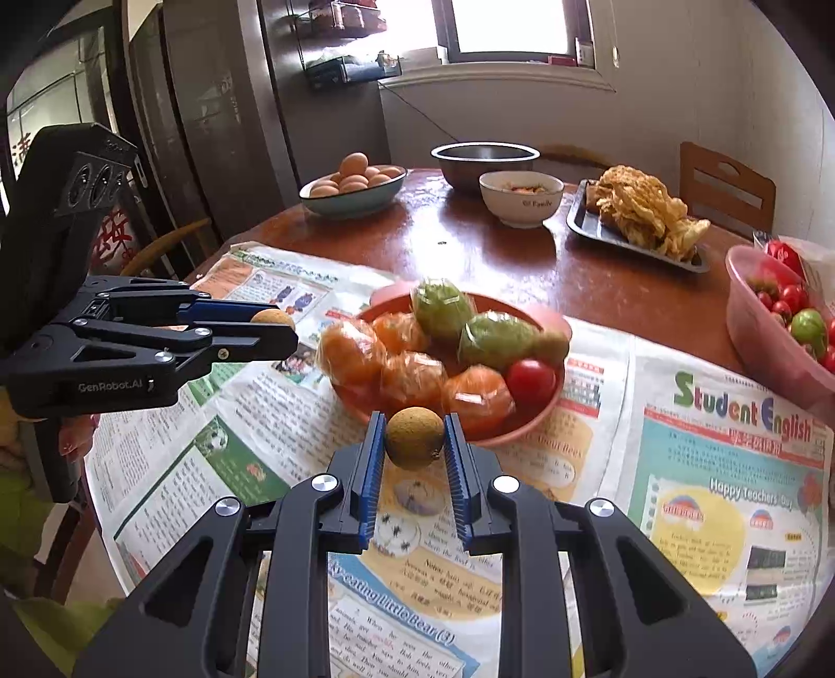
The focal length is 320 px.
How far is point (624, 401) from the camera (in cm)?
18.5
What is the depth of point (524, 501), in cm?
7.1
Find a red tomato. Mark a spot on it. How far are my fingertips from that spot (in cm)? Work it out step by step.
Where the fingertips would meet: at (416, 432), depth ≈ 12.9 cm
Red tomato: at (532, 382), depth ≈ 17.3 cm
Forward = object depth - fingertip depth = 17.3 - 12.9 = 4.4 cm
Right of the fingertips ≈ 6.6 cm
Down from the fingertips ≈ -1.5 cm
Total distance = √(forward² + right² + down²) = √(4.4² + 6.6² + (-1.5)²) = 8.1 cm
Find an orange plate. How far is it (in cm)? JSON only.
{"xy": [390, 300], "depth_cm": 25.6}
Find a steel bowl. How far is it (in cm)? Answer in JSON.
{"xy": [468, 161], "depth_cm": 42.6}
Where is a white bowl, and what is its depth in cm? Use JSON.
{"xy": [520, 210], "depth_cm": 35.2}
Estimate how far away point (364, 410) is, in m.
0.191
